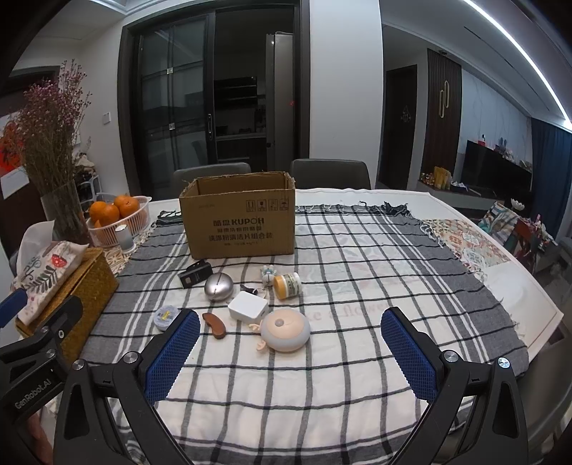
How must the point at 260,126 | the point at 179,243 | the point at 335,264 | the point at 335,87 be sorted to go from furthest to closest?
the point at 260,126 → the point at 335,87 → the point at 179,243 → the point at 335,264

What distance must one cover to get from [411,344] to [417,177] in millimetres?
3218

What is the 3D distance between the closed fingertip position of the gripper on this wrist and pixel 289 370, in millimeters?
186

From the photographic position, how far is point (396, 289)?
1.279 ft

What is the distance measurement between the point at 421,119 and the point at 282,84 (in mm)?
2022

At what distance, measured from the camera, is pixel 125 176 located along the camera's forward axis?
145.1 centimetres

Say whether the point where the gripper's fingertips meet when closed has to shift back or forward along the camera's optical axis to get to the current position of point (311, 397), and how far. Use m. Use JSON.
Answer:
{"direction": "forward", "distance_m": 0.099}

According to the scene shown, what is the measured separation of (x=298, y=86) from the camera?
134.1 centimetres

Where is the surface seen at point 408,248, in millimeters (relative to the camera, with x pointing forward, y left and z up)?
(513, -309, -4)

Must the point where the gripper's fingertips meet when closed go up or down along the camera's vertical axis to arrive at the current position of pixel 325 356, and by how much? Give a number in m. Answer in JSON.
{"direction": "down", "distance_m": 0.118}

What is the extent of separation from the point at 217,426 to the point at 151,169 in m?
2.012

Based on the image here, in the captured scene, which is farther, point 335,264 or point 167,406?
point 335,264

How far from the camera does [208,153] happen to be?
1.580 meters

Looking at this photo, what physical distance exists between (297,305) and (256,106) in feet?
10.112

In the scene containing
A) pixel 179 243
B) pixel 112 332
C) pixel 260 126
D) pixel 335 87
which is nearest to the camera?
pixel 112 332

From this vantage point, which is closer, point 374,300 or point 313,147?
point 374,300

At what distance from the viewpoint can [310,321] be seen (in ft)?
1.102

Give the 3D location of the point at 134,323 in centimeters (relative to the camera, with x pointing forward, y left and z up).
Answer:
(30.7, 27.8, -13.8)

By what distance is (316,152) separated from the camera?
1579 millimetres

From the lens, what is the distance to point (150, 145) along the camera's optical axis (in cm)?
146.7

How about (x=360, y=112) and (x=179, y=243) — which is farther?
(x=360, y=112)

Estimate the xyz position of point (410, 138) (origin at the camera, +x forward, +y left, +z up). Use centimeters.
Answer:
(261.6, -178.0, 158.9)

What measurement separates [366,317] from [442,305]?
17.0 cm

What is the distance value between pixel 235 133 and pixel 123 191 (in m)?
1.847

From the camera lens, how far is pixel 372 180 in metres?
1.741

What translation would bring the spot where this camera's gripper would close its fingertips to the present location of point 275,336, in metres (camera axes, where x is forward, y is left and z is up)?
(0.152, 0.021, -0.085)

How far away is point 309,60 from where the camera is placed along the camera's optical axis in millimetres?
1175
